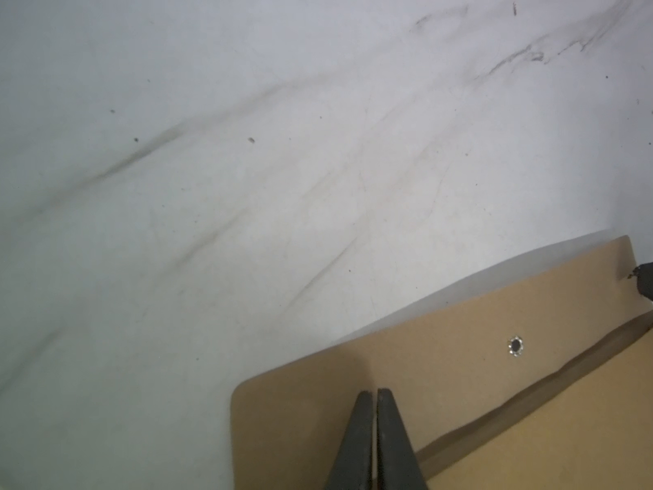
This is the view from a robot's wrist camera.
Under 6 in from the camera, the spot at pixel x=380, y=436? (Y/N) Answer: Y
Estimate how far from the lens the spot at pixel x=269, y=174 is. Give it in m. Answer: approx. 0.109 m
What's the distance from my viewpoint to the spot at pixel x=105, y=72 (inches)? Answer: approx. 4.1 in
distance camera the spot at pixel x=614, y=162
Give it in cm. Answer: approx. 16.1 cm
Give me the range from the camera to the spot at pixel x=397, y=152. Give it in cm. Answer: approx. 12.4 cm
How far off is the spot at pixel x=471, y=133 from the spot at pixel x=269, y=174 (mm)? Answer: approx. 107 mm
